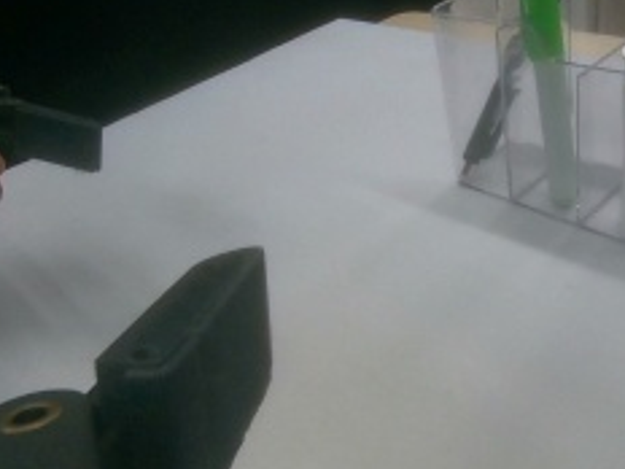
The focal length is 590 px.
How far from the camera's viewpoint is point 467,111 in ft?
0.974

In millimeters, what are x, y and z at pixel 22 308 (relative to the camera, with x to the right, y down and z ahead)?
(-154, 40, 348)

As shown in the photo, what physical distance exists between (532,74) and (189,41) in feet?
3.105

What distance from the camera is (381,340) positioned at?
255mm

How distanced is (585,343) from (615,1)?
16.6cm

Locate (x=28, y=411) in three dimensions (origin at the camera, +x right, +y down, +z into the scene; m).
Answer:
(-0.029, 0.019, 0.067)

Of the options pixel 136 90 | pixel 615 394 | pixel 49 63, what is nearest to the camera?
pixel 615 394

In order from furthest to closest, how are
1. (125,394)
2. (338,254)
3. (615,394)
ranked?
(338,254) > (615,394) > (125,394)

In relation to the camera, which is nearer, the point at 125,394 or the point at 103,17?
the point at 125,394

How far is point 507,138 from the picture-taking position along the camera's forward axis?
0.930ft

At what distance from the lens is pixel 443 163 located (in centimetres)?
36.0

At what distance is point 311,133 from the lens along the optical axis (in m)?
0.439

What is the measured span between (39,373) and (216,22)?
3.079 feet

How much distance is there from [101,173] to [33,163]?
0.083m

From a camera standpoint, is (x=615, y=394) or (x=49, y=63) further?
(x=49, y=63)

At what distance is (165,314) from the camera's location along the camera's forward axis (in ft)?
0.255

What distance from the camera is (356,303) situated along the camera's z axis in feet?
0.913

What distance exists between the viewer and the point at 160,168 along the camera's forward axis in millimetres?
450

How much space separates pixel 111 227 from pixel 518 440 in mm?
290

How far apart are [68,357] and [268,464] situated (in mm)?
131

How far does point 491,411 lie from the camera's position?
0.210m

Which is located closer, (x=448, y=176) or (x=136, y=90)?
(x=448, y=176)

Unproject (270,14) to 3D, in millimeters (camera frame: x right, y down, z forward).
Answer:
(-76, -429, 1178)
